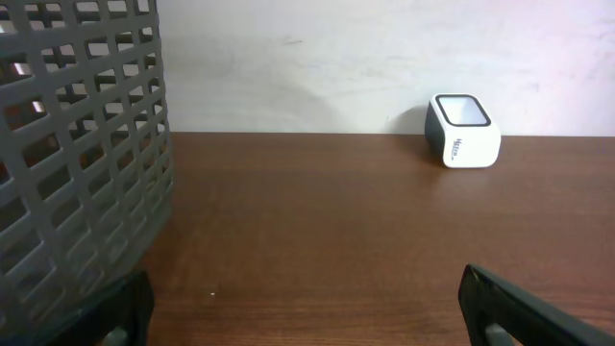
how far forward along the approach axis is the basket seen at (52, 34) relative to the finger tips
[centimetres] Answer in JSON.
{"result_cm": 12.6}

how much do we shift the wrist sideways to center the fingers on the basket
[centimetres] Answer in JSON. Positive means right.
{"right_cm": -14.9}

